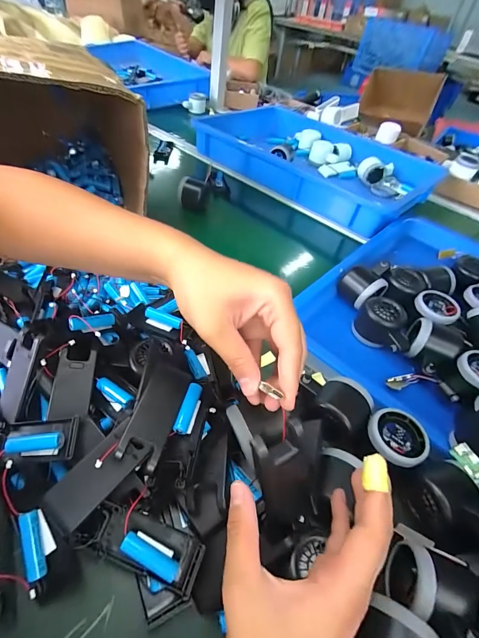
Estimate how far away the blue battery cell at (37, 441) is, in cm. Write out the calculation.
Endpoints: (4, 444), (63, 440)
Physical span ≈ 5.4 cm
Span in the image = √((63 - 4)² + (444 - 440)²) = 59 px
Focal length ≈ 310 px
Depth = focal length × physical span / span in the image = 310 × 5.4 / 59 = 28.4 cm
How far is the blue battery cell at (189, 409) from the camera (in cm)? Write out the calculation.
Endpoints: (199, 384), (179, 435)
Physical span ≈ 5.3 cm
Span in the image = √((199 - 179)² + (435 - 384)²) = 55 px
Depth = focal length × physical span / span in the image = 310 × 5.3 / 55 = 29.9 cm
